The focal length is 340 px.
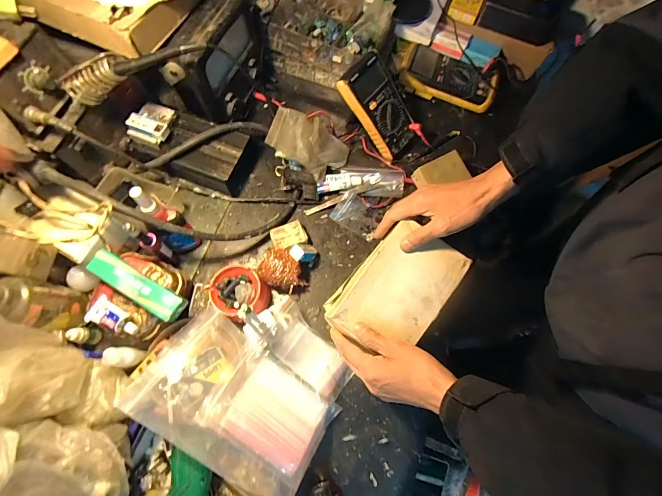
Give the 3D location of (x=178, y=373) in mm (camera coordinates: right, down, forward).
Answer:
(-209, 171, 463)

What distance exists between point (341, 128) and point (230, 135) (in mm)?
220

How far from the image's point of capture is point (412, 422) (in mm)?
508

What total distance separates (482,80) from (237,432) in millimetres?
732

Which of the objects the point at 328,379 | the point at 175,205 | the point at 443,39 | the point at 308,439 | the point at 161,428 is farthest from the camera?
the point at 443,39

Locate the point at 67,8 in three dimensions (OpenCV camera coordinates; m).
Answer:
(-0.328, -0.299, 0.421)

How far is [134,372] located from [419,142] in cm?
60.3

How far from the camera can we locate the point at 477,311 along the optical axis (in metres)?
0.940

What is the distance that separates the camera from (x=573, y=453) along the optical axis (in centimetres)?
28.7

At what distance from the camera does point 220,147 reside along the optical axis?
1.890ft

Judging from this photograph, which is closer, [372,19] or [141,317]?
[141,317]

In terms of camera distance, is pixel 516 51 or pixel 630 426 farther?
pixel 516 51

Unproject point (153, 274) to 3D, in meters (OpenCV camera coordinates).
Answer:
(-0.264, 0.040, 0.501)

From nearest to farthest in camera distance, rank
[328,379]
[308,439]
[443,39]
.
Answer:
[308,439], [328,379], [443,39]

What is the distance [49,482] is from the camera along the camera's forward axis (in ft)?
1.084

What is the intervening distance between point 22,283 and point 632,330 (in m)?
0.718

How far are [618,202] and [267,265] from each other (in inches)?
18.49

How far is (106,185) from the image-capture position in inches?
21.95

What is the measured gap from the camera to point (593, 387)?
0.460 m

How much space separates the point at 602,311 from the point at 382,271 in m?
0.263

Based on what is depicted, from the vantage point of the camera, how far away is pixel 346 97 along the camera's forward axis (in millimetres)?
559

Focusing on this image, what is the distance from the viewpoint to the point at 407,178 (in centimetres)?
61.1

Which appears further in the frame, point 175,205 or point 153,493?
point 175,205
